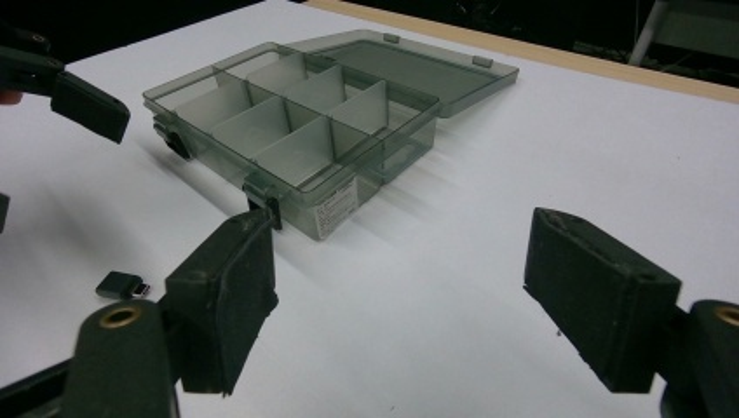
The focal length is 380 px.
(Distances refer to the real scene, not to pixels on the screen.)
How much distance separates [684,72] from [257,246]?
2070 millimetres

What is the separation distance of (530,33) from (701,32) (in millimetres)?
628

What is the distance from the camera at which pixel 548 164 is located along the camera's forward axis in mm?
271

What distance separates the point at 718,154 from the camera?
10.62 inches

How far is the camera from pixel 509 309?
7.58 inches

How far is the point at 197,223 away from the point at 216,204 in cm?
1.9

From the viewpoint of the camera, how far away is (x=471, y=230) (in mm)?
231

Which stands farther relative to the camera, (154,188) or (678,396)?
(154,188)

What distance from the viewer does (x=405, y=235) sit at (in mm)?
231

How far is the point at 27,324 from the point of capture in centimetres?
19.9

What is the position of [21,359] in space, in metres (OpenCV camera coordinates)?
(-0.171, 0.074, 0.186)

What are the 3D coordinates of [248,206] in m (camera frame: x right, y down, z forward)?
(-0.076, -0.002, 0.241)

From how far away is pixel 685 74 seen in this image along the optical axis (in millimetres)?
1566

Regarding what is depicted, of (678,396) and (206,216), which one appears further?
(206,216)

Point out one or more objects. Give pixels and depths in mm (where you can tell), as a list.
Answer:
- compartment box (305,122)
- adapter (121,284): 205 mm

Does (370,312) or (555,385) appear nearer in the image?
(555,385)

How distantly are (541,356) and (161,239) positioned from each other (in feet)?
0.74

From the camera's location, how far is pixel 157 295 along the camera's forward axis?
0.21 meters
